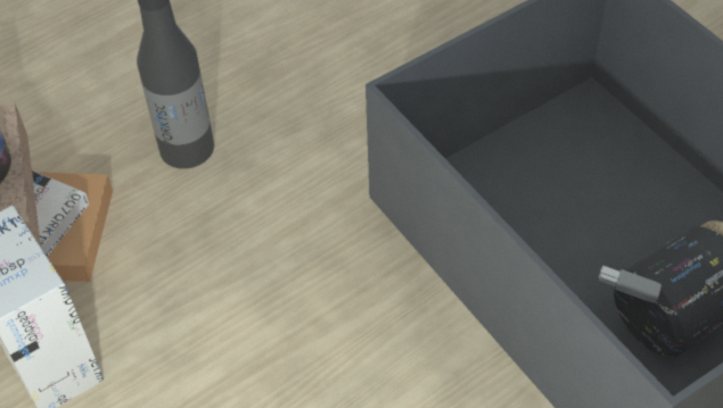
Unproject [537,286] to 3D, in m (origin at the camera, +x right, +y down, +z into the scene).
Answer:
(0.145, 0.068, 0.965)

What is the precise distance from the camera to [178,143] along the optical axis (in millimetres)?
1204

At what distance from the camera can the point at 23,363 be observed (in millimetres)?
992

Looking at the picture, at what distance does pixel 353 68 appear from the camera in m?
1.319

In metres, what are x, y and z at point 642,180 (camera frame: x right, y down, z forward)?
(0.288, -0.025, 1.207)

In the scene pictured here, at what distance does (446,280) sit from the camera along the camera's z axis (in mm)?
1132

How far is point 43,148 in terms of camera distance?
49.60 inches

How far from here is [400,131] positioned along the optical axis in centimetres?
105.5

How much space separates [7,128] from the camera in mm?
1144

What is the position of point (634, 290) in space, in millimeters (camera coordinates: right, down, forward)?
(234, 74, 1008)

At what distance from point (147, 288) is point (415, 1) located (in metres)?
0.485

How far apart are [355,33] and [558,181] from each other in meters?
0.308

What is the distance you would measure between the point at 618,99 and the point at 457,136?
193 millimetres

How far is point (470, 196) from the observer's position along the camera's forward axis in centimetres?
99.2

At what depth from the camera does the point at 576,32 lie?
1215mm
